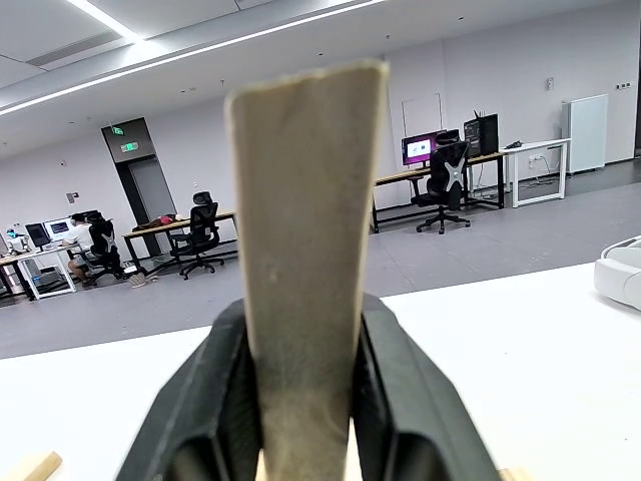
Can you estimate how far the spot at pixel (540,378) is from the spot at pixel (281,270)?
[A] 162 mm [B] 79 mm [C] 332 mm
[C] 332 mm

how far the spot at pixel (591,421) from the spot at pixel (246,300)
[A] 309 mm [B] 1415 mm [C] 661 mm [D] 144 mm
[A] 309 mm

Pick the farther one: the spot at pixel (528,344) or the spot at pixel (337,291).
[A] the spot at pixel (528,344) [B] the spot at pixel (337,291)
[A] the spot at pixel (528,344)

Looking at this photo, what's the depth of the spot at pixel (246,300)?
[A] 63 mm [B] 116 mm
[A] 63 mm

i need the depth for the spot at pixel (281,270)
[A] 6 mm [B] 28 mm [C] 60 mm [D] 13 mm
[C] 60 mm

Find the depth of the spot at pixel (315,343).
[A] 91 mm [B] 129 mm [C] 65 mm [D] 46 mm
[C] 65 mm

